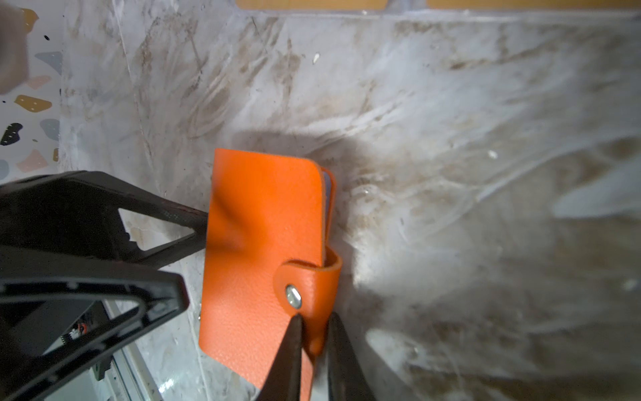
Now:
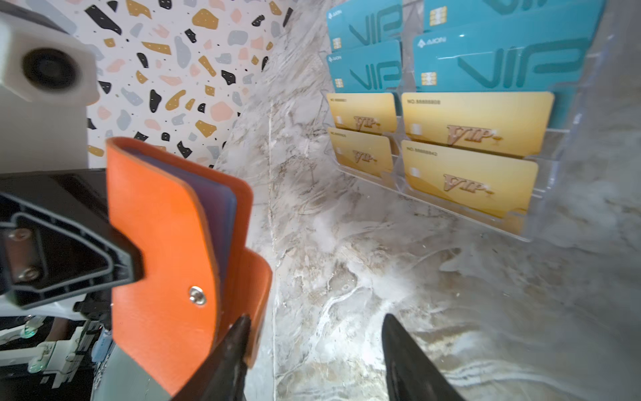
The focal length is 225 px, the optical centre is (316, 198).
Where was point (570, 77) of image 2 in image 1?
out of view
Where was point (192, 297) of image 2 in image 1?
moved
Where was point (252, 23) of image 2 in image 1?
out of view
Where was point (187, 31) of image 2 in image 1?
out of view
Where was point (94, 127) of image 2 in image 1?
out of view
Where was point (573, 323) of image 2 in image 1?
out of view
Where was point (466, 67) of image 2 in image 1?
out of view
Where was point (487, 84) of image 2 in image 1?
out of view
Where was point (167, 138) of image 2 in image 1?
out of view
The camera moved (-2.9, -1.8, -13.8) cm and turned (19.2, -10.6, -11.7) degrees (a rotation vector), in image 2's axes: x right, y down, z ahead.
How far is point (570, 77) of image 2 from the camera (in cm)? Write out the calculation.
Same point in image 1: out of view, so can't triangulate
Depth ≈ 10.8 cm
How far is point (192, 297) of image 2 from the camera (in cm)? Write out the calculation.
Same point in image 1: it moved, so can't triangulate
Depth ≈ 9.4 cm
